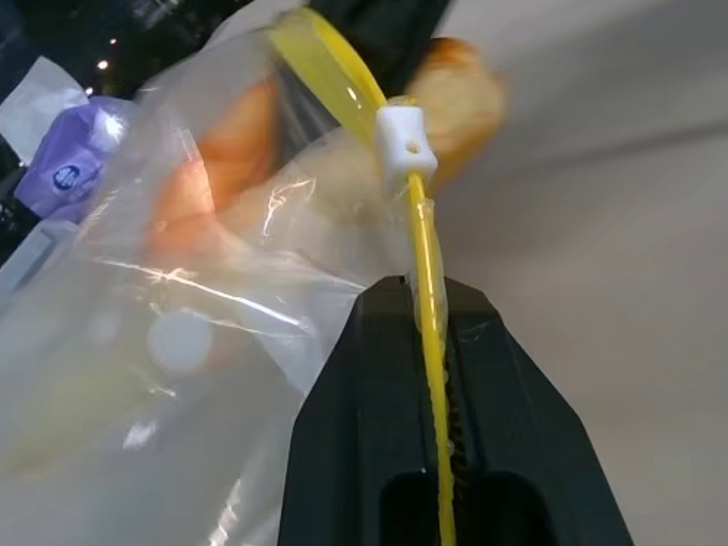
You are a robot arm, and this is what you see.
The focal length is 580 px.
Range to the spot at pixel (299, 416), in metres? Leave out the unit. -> 0.068
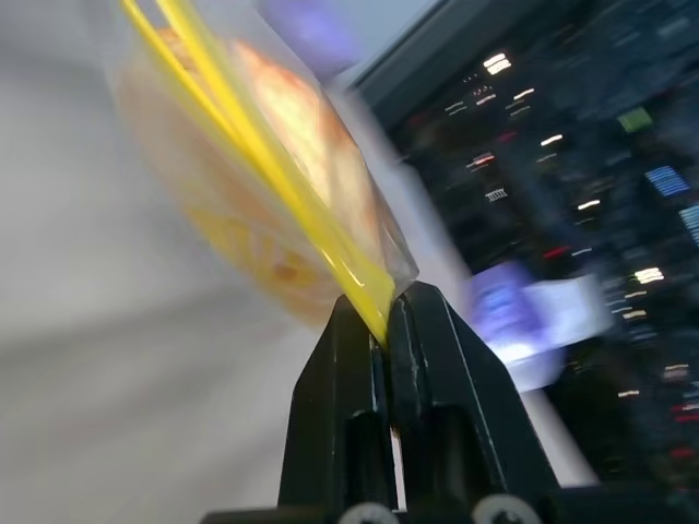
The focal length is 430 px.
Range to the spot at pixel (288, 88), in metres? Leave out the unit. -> 0.102
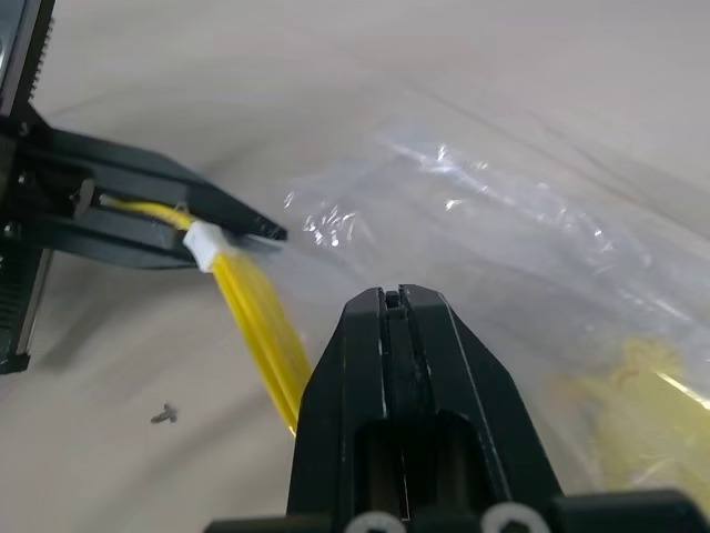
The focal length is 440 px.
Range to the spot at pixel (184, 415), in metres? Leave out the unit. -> 0.135
